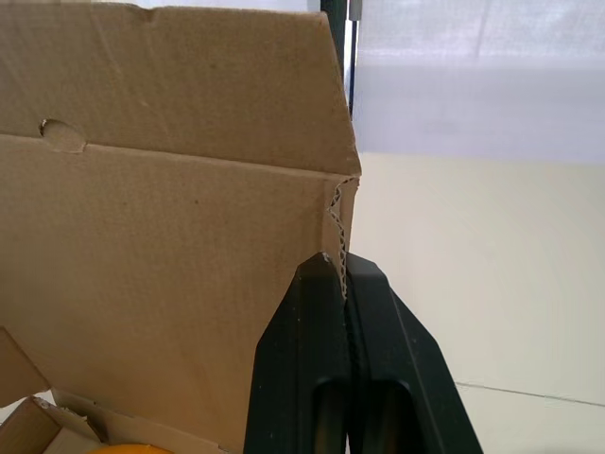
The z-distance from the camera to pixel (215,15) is 0.070 meters.
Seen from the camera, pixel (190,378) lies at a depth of 0.156 meters.
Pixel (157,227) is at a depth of 0.110 meters.
